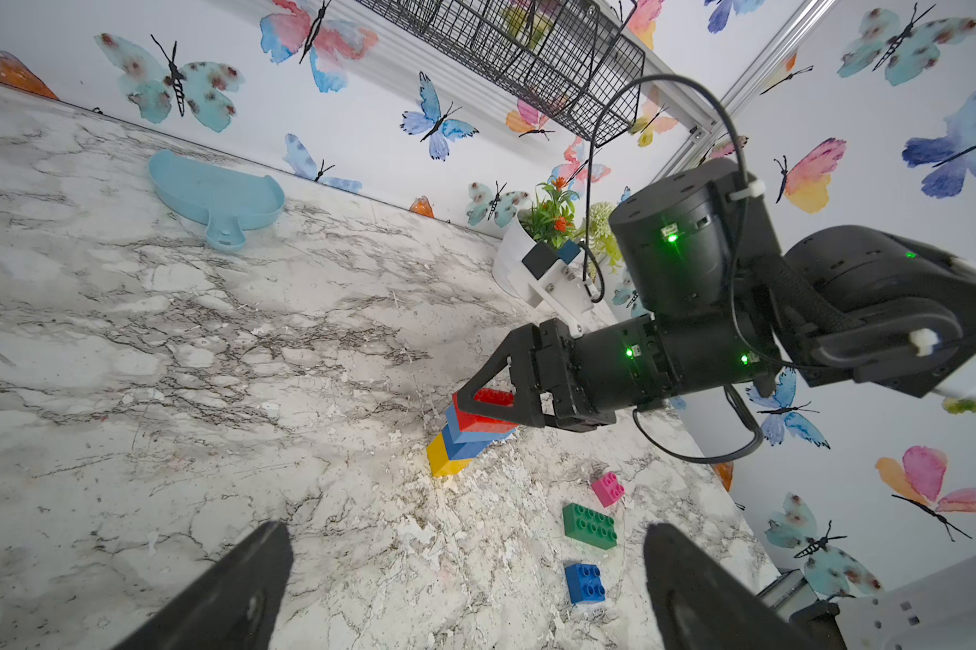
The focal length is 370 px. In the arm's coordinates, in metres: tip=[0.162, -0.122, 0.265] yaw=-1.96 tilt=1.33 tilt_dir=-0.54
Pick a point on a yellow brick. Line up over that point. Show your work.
Yellow brick: pixel (442, 467)
Going straight down, the gripper lands: below the picture
Gap right in the picture ≈ 0.104 m
Gap up in the picture ≈ 0.146 m
Picture right, in the arm's axes = (cos(yaw), sin(yaw)) = (cos(-1.96), sin(-1.96)) = (-0.379, -0.925)
Picture up, in the arm's axes = (-sin(yaw), cos(yaw)) = (0.925, -0.379)
Move = gap right × picture right + gap up × picture up = 0.104 × (-0.379, -0.925) + 0.146 × (0.925, -0.379) = (0.096, -0.152) m
Goal = tip + move = (0.162, -0.122) + (0.096, -0.152) = (0.258, -0.274) m
Length of the move = √(0.096² + (-0.152)²) = 0.180 m
Lined up to begin with (within 0.02 m)? 0.180 ≥ 0.02, so no
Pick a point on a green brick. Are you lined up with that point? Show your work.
Green brick: pixel (587, 525)
Going straight down, the gripper lands: below the picture
Gap right in the picture ≈ 0.301 m
Gap up in the picture ≈ 0.131 m
Picture right, in the arm's axes = (cos(yaw), sin(yaw)) = (cos(-1.96), sin(-1.96)) = (-0.379, -0.925)
Picture up, in the arm's axes = (-sin(yaw), cos(yaw)) = (0.925, -0.379)
Move = gap right × picture right + gap up × picture up = 0.301 × (-0.379, -0.925) + 0.131 × (0.925, -0.379) = (0.007, -0.328) m
Goal = tip + move = (0.162, -0.122) + (0.007, -0.328) = (0.169, -0.450) m
Length of the move = √(0.007² + (-0.328)²) = 0.328 m
Lined up (within 0.02 m)? 0.328 ≥ 0.02, so no
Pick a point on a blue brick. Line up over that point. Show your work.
Blue brick: pixel (584, 573)
Going straight down, the gripper lands: below the picture
Gap right in the picture ≈ 0.277 m
Gap up in the picture ≈ 0.081 m
Picture right, in the arm's axes = (cos(yaw), sin(yaw)) = (cos(-1.96), sin(-1.96)) = (-0.379, -0.925)
Picture up, in the arm's axes = (-sin(yaw), cos(yaw)) = (0.925, -0.379)
Move = gap right × picture right + gap up × picture up = 0.277 × (-0.379, -0.925) + 0.081 × (0.925, -0.379) = (-0.030, -0.287) m
Goal = tip + move = (0.162, -0.122) + (-0.030, -0.287) = (0.132, -0.409) m
Length of the move = √((-0.030)² + (-0.287)²) = 0.289 m
Lined up to begin with (within 0.02 m)? 0.289 ≥ 0.02, so no
